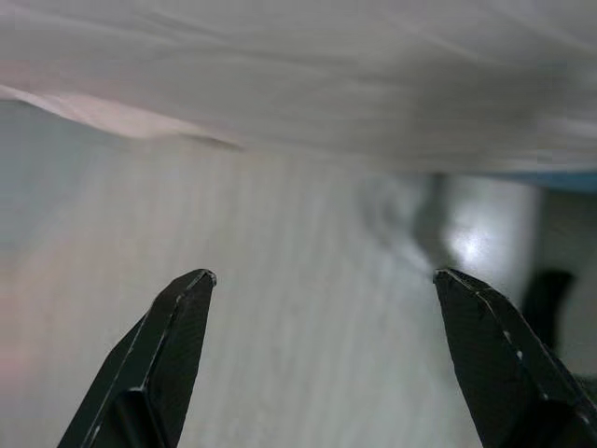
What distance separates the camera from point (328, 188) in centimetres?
55.4

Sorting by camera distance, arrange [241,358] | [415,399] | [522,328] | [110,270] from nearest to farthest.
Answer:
[522,328]
[415,399]
[241,358]
[110,270]

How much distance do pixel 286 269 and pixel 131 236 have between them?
14.00 inches

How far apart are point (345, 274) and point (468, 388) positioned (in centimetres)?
45.8

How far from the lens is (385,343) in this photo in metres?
0.527

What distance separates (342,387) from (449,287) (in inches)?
19.62

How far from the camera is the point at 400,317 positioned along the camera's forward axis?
520 millimetres

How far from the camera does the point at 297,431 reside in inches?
22.95

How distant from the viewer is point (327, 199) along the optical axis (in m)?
0.555

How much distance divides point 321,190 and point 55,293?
0.663 meters

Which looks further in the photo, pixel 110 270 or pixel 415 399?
pixel 110 270

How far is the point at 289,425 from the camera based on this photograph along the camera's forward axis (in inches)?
23.14

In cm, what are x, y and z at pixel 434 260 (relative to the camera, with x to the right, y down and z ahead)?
(17.4, 4.9, 50.8)

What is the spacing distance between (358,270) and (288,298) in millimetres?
118

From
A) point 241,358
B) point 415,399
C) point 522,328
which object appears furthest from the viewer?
point 241,358

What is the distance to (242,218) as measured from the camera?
0.612 m

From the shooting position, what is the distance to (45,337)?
2.776 feet

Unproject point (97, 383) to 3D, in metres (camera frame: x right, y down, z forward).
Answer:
(-0.036, 0.028, 0.066)

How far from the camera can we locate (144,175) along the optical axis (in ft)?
2.421

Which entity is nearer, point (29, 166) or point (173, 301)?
point (173, 301)

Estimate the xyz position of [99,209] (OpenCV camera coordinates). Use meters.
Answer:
(-0.419, -0.030, 0.784)

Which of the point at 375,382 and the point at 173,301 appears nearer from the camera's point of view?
the point at 173,301

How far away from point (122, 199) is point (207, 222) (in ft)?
0.765
